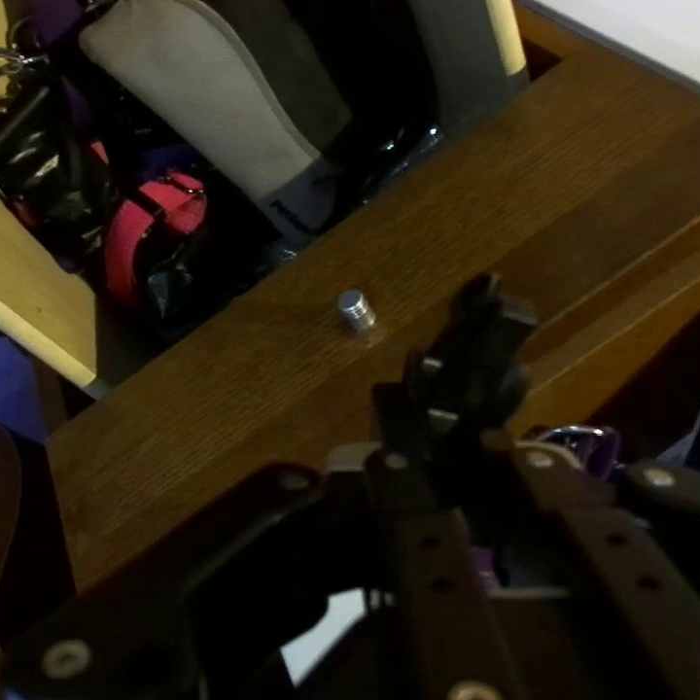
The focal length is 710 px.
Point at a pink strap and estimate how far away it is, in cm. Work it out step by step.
Position in the image: (173, 191)
Edges: (106, 282), (191, 177)
Apparent span = √((191 − 106)² + (282 − 177)²) = 135 px
Real span ≈ 9.2 cm
Depth = focal length × real span / apparent span = 710 × 9.2 / 135 = 48.4 cm
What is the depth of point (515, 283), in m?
0.303
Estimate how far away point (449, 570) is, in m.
0.092
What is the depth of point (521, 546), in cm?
12.0
